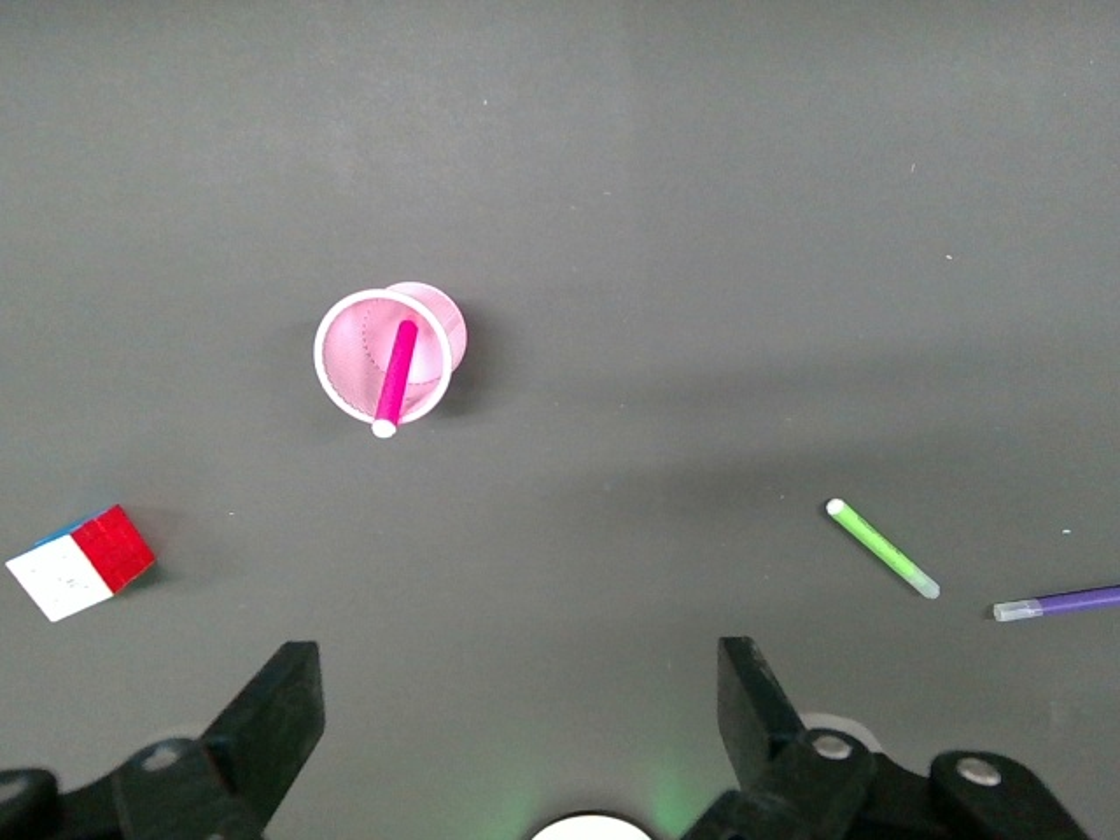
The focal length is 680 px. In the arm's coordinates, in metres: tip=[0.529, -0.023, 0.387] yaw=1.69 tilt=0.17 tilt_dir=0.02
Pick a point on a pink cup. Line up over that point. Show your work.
Pink cup: at (356, 336)
Where the gripper would land: (560, 377)
Error right in the picture ≈ -0.151 m
Error up in the picture ≈ 0.039 m
Picture right, in the arm's axes = (cos(yaw), sin(yaw)) = (cos(1.69), sin(1.69)) = (-0.119, 0.993)
Picture up, in the arm's axes = (-sin(yaw), cos(yaw)) = (-0.993, -0.119)
Move = error right × picture right + error up × picture up = -0.151 × (-0.119, 0.993) + 0.039 × (-0.993, -0.119) = (-0.021, -0.155) m
Target = tip + move = (0.529, -0.023) + (-0.021, -0.155) = (0.508, -0.178) m
Length of the move = √((-0.021)² + (-0.155)²) = 0.156 m
Lined up already (within 0.02 m)? 0.156 ≥ 0.02, so no
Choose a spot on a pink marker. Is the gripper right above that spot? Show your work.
Pink marker: at (387, 419)
Where the gripper would land: (560, 377)
Error right in the picture ≈ -0.108 m
Error up in the picture ≈ -0.003 m
Picture right, in the arm's axes = (cos(yaw), sin(yaw)) = (cos(1.69), sin(1.69)) = (-0.119, 0.993)
Picture up, in the arm's axes = (-sin(yaw), cos(yaw)) = (-0.993, -0.119)
Move = error right × picture right + error up × picture up = -0.108 × (-0.119, 0.993) + (-0.003) × (-0.993, -0.119) = (0.016, -0.107) m
Target = tip + move = (0.529, -0.023) + (0.016, -0.107) = (0.545, -0.130) m
Length of the move = √(0.016² + (-0.107)²) = 0.108 m
Lined up (within 0.02 m)? 0.108 ≥ 0.02, so no
